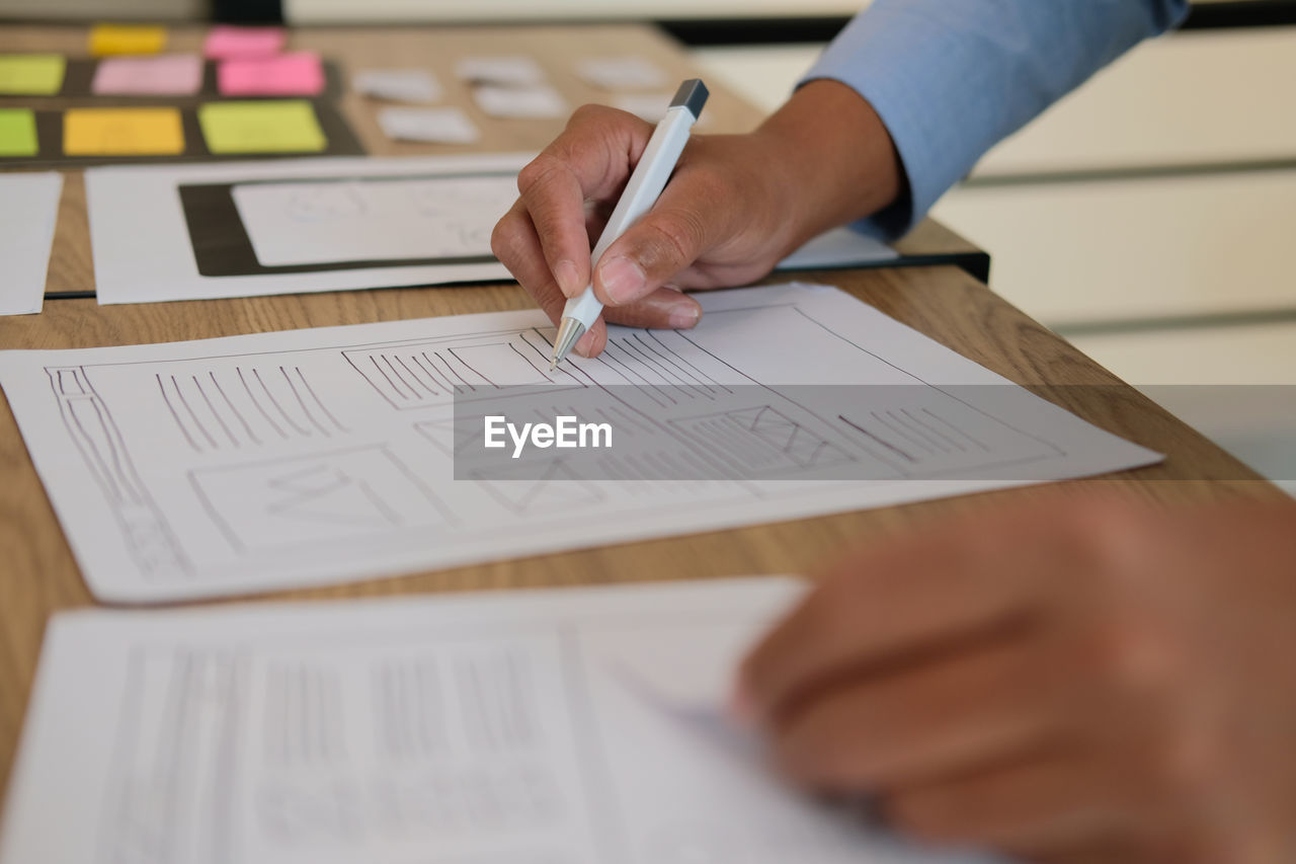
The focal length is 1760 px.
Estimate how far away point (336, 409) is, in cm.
71.0
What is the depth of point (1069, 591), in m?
0.532
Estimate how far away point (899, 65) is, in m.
0.889
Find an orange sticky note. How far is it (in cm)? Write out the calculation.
Position in the image: (124, 131)
Edge pixels: (64, 131), (183, 133)
Apparent span = √((183 - 64)² + (133 - 131)²) = 119 px
Physical span ≈ 6.8 cm
Distance = focal length × physical span / apparent span = 1760 × 6.8 / 119 = 100.6 cm
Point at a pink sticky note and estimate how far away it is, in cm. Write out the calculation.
Position in the image: (149, 75)
Edge pixels: (95, 77), (201, 73)
Apparent span = √((201 - 95)² + (77 - 73)²) = 106 px
Physical span ≈ 6.7 cm
Distance = focal length × physical span / apparent span = 1760 × 6.7 / 106 = 111.2 cm
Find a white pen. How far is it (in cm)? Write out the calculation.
Position in the image: (635, 203)
Edge pixels: (550, 369), (698, 78)
Apparent span = √((698 - 550)² + (369 - 78)²) = 326 px
Physical span ≈ 14.4 cm
Distance = focal length × physical span / apparent span = 1760 × 14.4 / 326 = 77.7 cm
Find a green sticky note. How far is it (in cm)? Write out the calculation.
Position in the image: (262, 128)
Edge pixels: (198, 124), (323, 130)
Apparent span = √((323 - 198)² + (130 - 124)²) = 125 px
Physical span ≈ 7.3 cm
Distance = focal length × physical span / apparent span = 1760 × 7.3 / 125 = 102.8 cm
